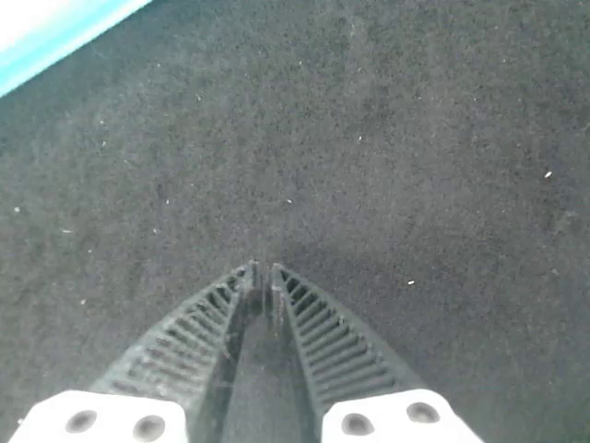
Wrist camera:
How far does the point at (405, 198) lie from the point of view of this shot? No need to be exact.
~15 centimeters
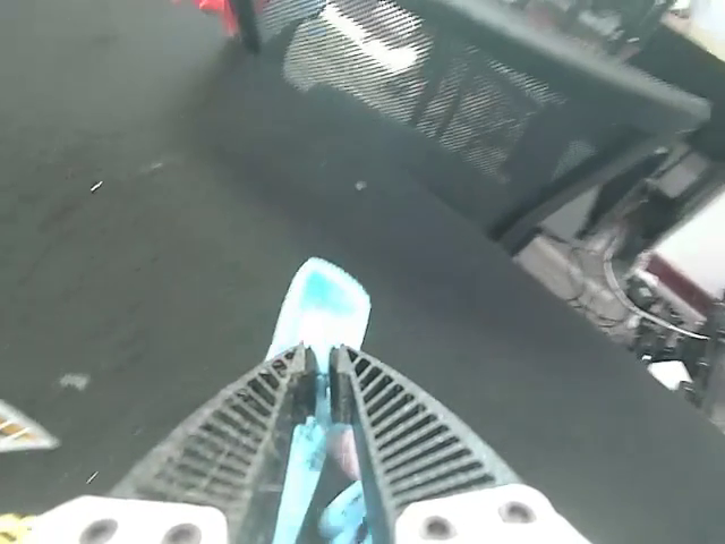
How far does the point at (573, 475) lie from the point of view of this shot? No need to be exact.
~39 centimeters
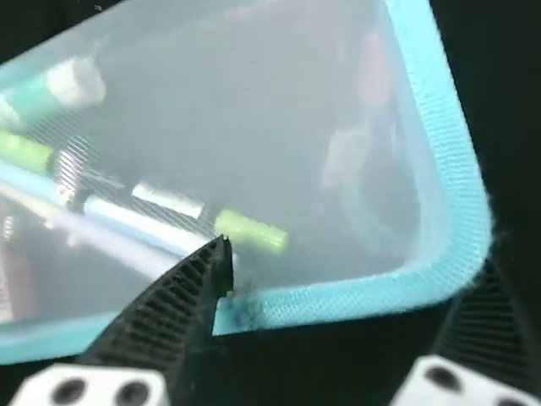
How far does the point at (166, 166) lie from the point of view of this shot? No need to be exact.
~18 centimeters
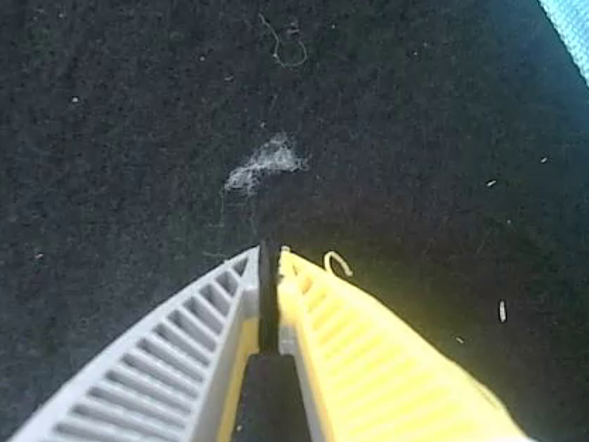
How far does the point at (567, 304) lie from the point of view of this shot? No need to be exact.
~18 centimeters
